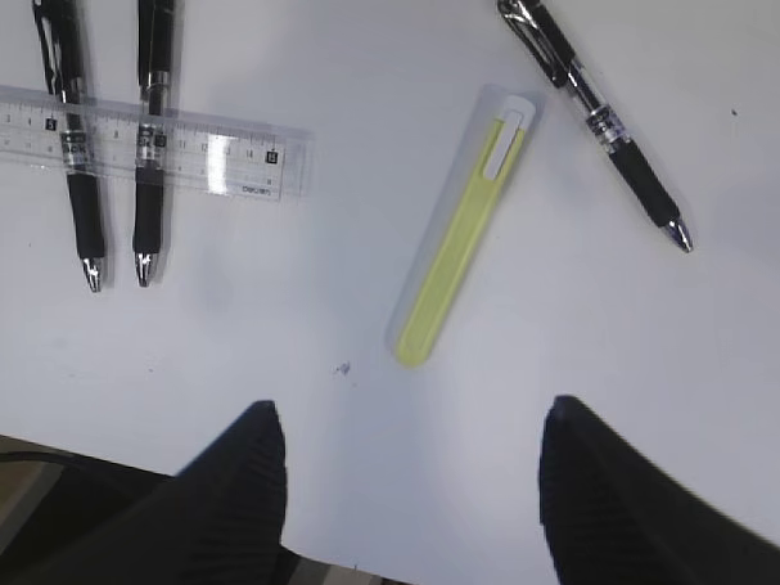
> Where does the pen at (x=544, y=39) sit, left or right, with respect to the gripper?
right
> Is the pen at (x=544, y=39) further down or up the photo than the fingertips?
up
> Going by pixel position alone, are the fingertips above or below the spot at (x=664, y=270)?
below
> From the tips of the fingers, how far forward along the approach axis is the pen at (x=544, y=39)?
18.2 centimetres
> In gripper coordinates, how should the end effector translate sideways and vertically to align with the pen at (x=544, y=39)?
right by 6.1 centimetres; up by 5.7 centimetres
